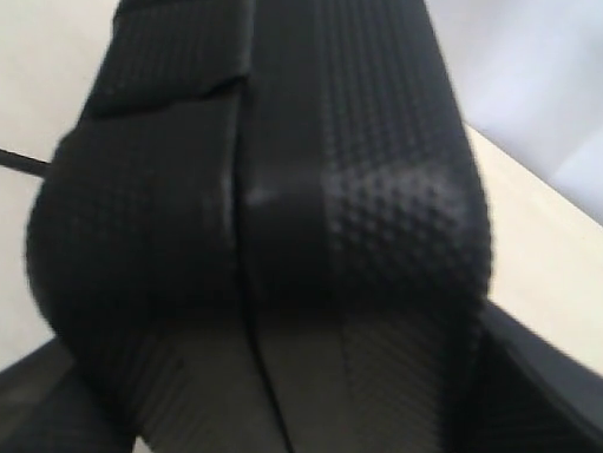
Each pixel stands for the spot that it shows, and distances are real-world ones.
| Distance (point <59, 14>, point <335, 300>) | 409 mm |
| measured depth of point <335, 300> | 64 mm |
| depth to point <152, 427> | 89 mm |
